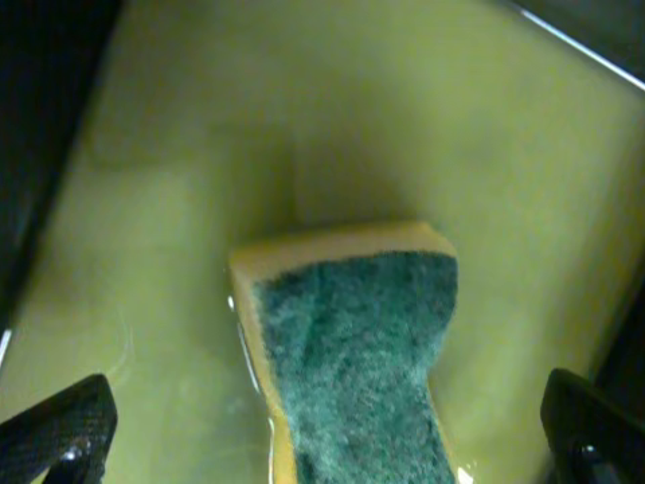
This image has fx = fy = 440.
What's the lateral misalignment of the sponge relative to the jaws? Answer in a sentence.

My estimate is 0.5 centimeters to the right.

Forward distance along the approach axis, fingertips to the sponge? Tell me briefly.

About 1.5 centimeters.

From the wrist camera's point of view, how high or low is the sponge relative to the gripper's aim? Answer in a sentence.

Move 1.8 centimeters up.

